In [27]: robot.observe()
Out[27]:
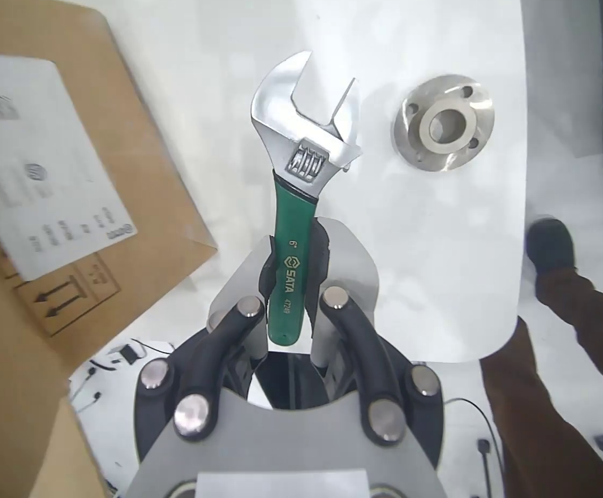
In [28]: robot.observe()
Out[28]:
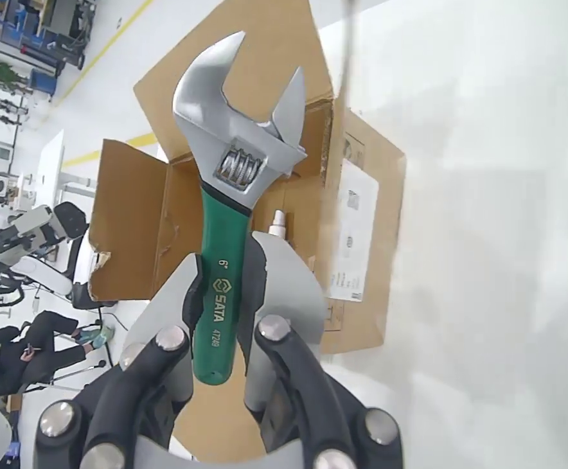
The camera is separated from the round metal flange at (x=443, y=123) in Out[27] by 6 inches.
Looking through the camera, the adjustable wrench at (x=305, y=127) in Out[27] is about 4 inches away.
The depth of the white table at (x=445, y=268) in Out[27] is 8 inches.
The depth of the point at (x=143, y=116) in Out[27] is 8 inches.
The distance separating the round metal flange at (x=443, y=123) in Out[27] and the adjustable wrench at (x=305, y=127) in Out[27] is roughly 4 inches.
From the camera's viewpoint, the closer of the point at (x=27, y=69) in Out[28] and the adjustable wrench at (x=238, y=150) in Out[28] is the adjustable wrench at (x=238, y=150) in Out[28].
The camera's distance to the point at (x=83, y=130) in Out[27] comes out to 6 inches.
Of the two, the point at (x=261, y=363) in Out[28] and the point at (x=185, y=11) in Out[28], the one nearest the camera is the point at (x=261, y=363) in Out[28].
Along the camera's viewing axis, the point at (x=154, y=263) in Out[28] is 18 inches out.
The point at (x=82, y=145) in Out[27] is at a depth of 6 inches.
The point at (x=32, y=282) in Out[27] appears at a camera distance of 5 inches.
